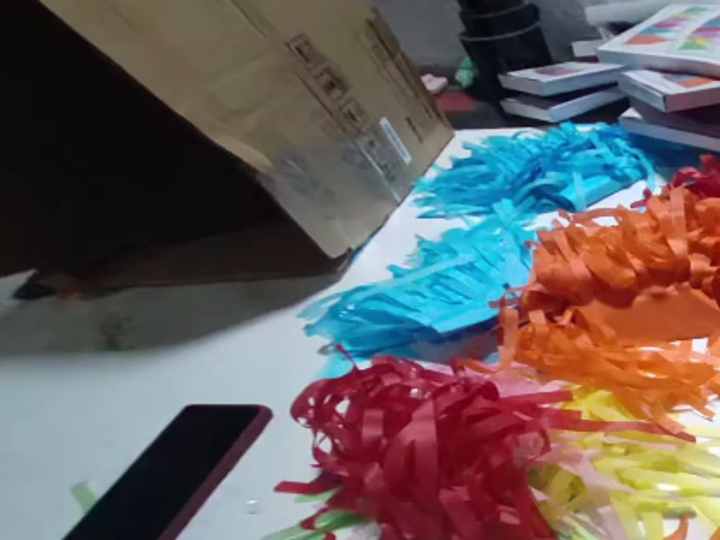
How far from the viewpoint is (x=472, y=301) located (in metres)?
0.497

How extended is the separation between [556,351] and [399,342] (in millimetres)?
198

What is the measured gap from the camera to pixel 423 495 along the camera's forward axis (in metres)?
0.295

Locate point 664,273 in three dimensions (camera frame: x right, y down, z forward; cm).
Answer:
(20.6, -1.3, 40.5)

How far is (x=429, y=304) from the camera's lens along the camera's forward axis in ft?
1.678

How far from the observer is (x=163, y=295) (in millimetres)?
828

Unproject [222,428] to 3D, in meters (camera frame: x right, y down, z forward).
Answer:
(-0.104, 0.164, 0.537)

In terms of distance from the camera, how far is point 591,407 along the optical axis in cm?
33.4

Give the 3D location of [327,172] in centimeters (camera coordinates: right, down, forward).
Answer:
(-2.4, -12.7, 70.4)

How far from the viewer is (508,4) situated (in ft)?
3.099

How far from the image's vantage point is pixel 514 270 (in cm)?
51.7

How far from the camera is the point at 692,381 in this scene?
0.329 m

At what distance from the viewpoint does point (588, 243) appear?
17.65 inches
